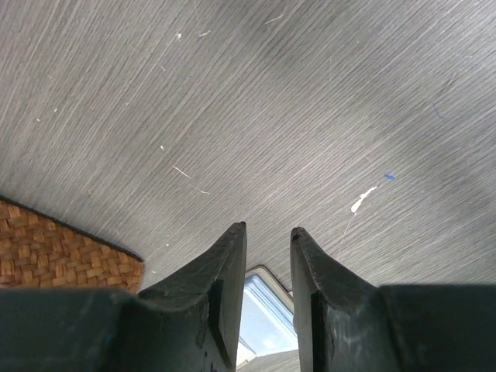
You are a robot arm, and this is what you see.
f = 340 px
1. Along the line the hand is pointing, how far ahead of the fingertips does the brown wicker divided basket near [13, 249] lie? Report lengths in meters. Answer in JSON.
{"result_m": 0.064}
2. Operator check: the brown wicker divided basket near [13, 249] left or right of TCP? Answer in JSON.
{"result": "left"}
